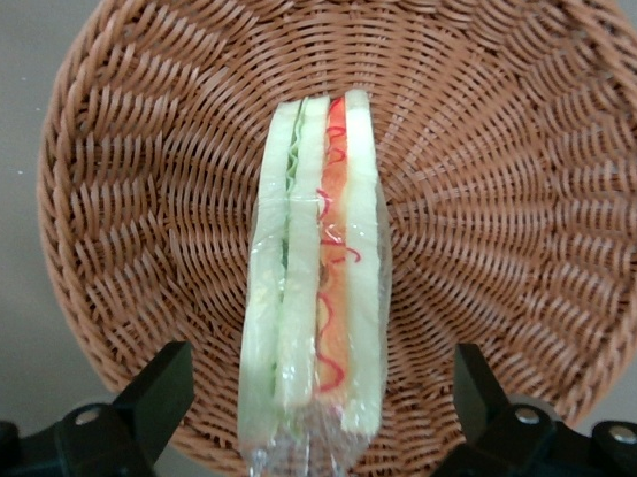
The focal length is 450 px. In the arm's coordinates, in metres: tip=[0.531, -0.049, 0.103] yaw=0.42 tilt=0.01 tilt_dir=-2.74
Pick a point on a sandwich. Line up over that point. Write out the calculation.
Sandwich: pixel (316, 283)
Spot straight below the gripper: (326, 349)
Gap right in the picture ≈ -0.002 m
Gap up in the picture ≈ 0.026 m
Picture right, in the arm's axes = (cos(yaw), sin(yaw)) = (cos(0.42), sin(0.42)) = (0.913, 0.408)
Picture up, in the arm's axes = (-sin(yaw), cos(yaw)) = (-0.408, 0.913)
Move = gap right × picture right + gap up × picture up = -0.002 × (0.913, 0.408) + 0.026 × (-0.408, 0.913) = (-0.012, 0.023) m
Goal = tip + move = (0.531, -0.049) + (-0.012, 0.023) = (0.519, -0.026) m
Distance to move = √((-0.012)² + 0.023²) = 0.026 m
Already lined up (within 0.02 m)? 0.026 ≥ 0.02, so no
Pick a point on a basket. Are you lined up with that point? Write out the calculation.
Basket: pixel (540, 155)
Spot straight below the gripper: (326, 349)
Gap right in the picture ≈ 0.110 m
Gap up in the picture ≈ 0.065 m
Picture right, in the arm's axes = (cos(yaw), sin(yaw)) = (cos(0.42), sin(0.42)) = (0.913, 0.408)
Picture up, in the arm's axes = (-sin(yaw), cos(yaw)) = (-0.408, 0.913)
Move = gap right × picture right + gap up × picture up = 0.110 × (0.913, 0.408) + 0.065 × (-0.408, 0.913) = (0.074, 0.104) m
Goal = tip + move = (0.531, -0.049) + (0.074, 0.104) = (0.605, 0.055) m
Distance to move = √(0.074² + 0.104²) = 0.128 m
Lined up (within 0.02 m)? 0.128 ≥ 0.02, so no
